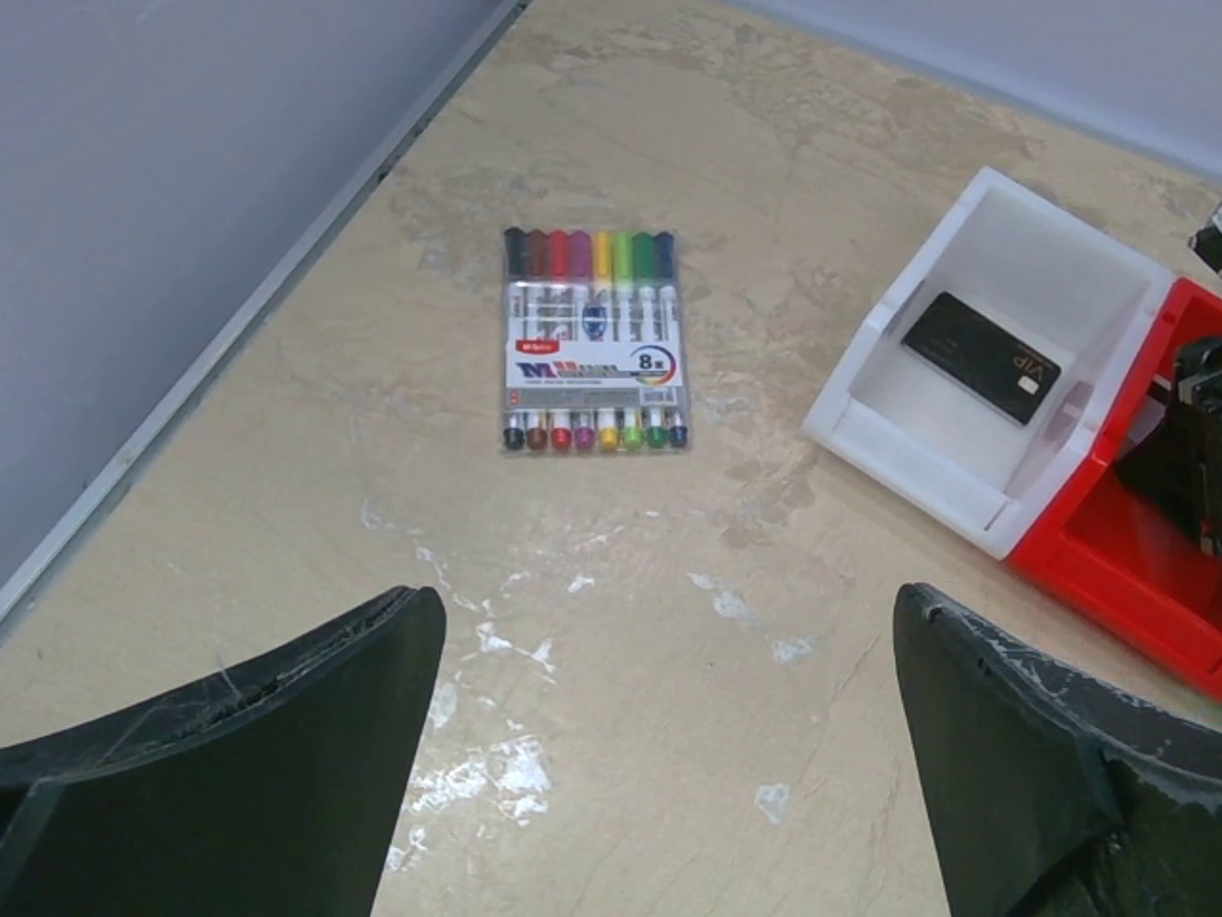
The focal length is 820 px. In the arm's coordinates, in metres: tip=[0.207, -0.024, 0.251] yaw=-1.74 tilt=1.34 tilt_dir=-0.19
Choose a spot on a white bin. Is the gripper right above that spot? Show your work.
White bin: at (1041, 272)
Spot straight below the gripper: (620, 793)
Offset right in the picture ≈ 0.223 m
Offset up in the picture ≈ 0.275 m
Picture right, in the arm's axes = (cos(yaw), sin(yaw)) = (cos(-1.74), sin(-1.74)) = (-0.168, -0.986)
Picture up, in the arm's axes = (-sin(yaw), cos(yaw)) = (0.986, -0.168)
Move = offset right × picture right + offset up × picture up = 0.223 × (-0.168, -0.986) + 0.275 × (0.986, -0.168) = (0.234, -0.266) m
New position = tip + move = (0.207, -0.024) + (0.234, -0.266) = (0.441, -0.290) m
Length of the move = √(0.234² + (-0.266)²) = 0.354 m
Lined up (within 0.02 m)? 0.354 ≥ 0.02, so no
